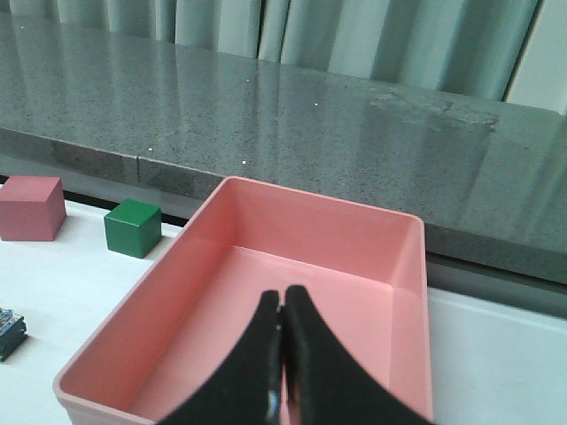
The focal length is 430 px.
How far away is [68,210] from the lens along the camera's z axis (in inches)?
23.69

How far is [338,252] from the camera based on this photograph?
52.8 centimetres

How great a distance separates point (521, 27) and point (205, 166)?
72.4 centimetres

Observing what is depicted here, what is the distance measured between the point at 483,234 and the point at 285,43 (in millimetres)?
655

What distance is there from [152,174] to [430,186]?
36.3cm

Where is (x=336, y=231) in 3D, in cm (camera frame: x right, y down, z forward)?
(5.8, 3.4, 51.5)

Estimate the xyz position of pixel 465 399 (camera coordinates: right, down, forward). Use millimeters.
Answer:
(167, 184, 411)

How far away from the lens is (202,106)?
727mm

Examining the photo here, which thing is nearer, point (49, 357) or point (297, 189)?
point (49, 357)

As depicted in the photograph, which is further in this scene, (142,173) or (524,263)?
(142,173)

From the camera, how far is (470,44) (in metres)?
0.923

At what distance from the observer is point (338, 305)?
490 mm

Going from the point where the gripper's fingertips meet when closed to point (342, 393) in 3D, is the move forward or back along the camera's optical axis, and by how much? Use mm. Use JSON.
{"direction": "back", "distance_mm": 49}

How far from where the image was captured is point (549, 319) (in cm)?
51.3

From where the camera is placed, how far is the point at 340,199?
49.7cm

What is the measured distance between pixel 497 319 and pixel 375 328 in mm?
154

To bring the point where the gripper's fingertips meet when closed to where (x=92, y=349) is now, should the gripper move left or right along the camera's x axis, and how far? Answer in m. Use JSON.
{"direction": "left", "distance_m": 0.137}

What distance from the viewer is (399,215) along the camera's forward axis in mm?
488

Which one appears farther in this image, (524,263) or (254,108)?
(254,108)

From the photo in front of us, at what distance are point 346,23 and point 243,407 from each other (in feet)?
3.111

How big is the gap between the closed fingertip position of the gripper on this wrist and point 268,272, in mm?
412

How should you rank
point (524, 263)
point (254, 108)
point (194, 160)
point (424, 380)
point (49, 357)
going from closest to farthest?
point (424, 380) < point (49, 357) < point (524, 263) < point (194, 160) < point (254, 108)

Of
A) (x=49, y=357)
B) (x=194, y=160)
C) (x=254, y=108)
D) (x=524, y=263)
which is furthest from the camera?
(x=254, y=108)

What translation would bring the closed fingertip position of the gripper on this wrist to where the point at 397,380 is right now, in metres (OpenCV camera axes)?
(0.098, 0.126, 0.272)

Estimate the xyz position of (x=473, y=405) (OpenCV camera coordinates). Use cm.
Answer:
(17.3, 18.7, 40.6)

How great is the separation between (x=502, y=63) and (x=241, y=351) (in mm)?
998

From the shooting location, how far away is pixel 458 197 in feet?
1.835
